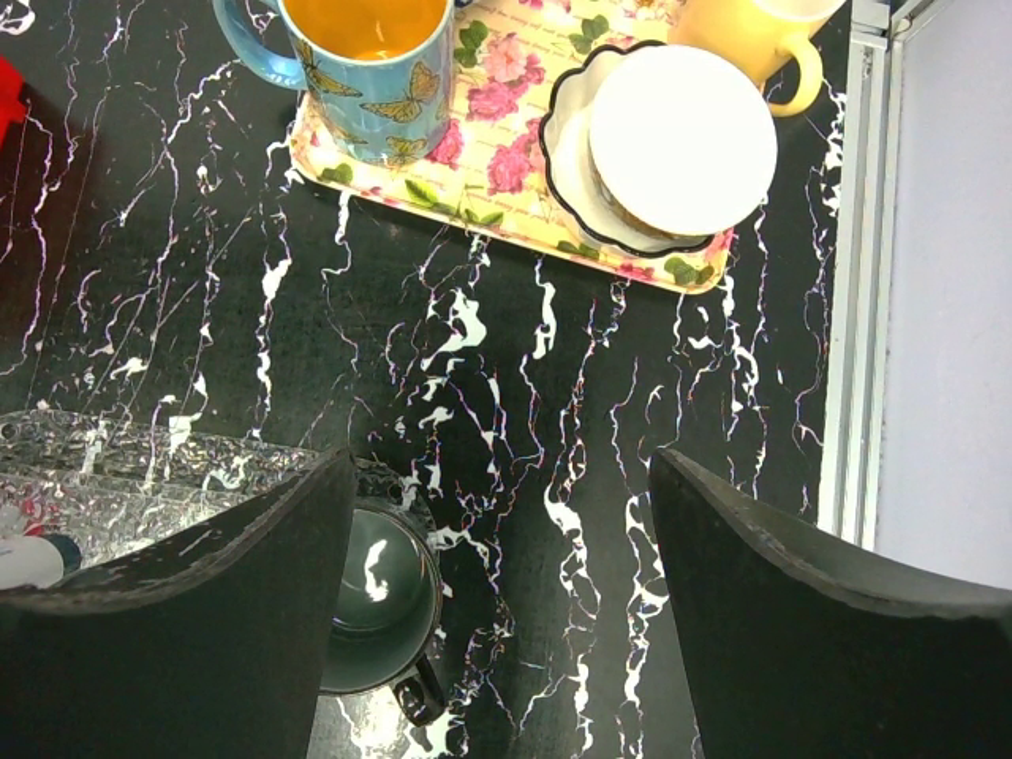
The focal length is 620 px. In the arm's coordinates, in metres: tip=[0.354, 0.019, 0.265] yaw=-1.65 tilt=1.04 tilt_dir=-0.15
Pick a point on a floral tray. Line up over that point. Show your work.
Floral tray: at (479, 182)
Spot straight below the gripper: (464, 482)
Offset right in the picture ~ 0.010 m
Offset up in the picture ~ 0.198 m
Picture right, in the arm's axes = (cos(yaw), sin(yaw)) = (cos(-1.65), sin(-1.65)) = (-0.079, -0.997)
Picture up, in the arm's axes = (-sin(yaw), cos(yaw)) = (0.997, -0.079)
Move = offset right * picture right + offset up * picture up = 0.010 * (-0.079, -0.997) + 0.198 * (0.997, -0.079) = (0.197, -0.026) m
Target = tip + move = (0.354, 0.019) + (0.197, -0.026) = (0.551, -0.007) m
Length of the move = sqrt(0.197**2 + (-0.026)**2) = 0.199 m
Already lined up (within 0.02 m)? 0.199 >= 0.02, so no
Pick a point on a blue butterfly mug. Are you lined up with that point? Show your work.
Blue butterfly mug: at (364, 35)
Spot straight below the gripper: (464, 482)
Offset right in the picture ~ -0.062 m
Offset up in the picture ~ 0.258 m
Picture right, in the arm's axes = (cos(yaw), sin(yaw)) = (cos(-1.65), sin(-1.65)) = (-0.079, -0.997)
Picture up, in the arm's axes = (-sin(yaw), cos(yaw)) = (0.997, -0.079)
Move = offset right * picture right + offset up * picture up = -0.062 * (-0.079, -0.997) + 0.258 * (0.997, -0.079) = (0.262, 0.041) m
Target = tip + move = (0.354, 0.019) + (0.262, 0.041) = (0.616, 0.060) m
Length of the move = sqrt(0.262**2 + 0.041**2) = 0.265 m
Lined up (within 0.02 m)? 0.265 >= 0.02, so no
